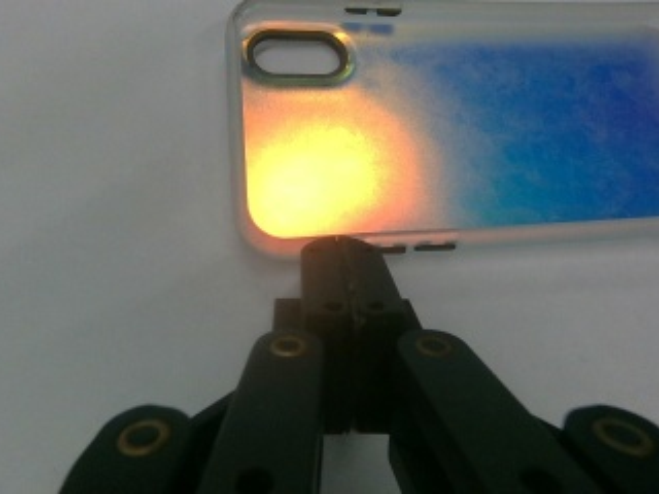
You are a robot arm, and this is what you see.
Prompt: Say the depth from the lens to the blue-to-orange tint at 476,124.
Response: 119mm or so.

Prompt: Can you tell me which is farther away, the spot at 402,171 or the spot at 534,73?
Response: That would be the spot at 534,73.

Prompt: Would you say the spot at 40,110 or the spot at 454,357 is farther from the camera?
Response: My answer is the spot at 40,110.

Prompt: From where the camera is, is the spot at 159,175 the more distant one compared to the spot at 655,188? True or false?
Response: false

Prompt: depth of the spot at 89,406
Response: Its depth is about 99mm.

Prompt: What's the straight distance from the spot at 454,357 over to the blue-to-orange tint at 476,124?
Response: Around 73mm, point to point.

